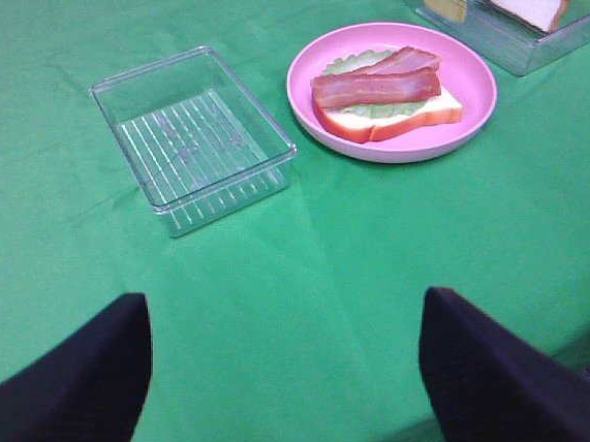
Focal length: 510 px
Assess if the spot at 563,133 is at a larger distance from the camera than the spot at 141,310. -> Yes.
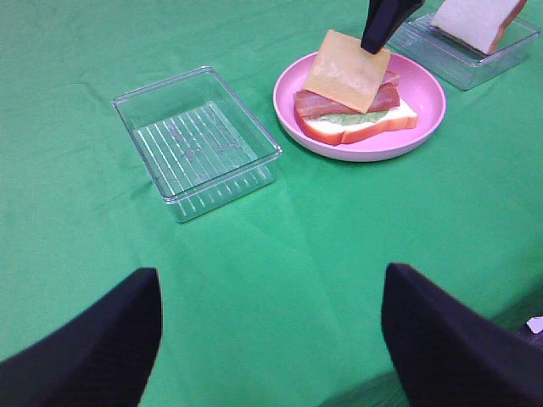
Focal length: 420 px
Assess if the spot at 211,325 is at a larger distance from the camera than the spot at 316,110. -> No.
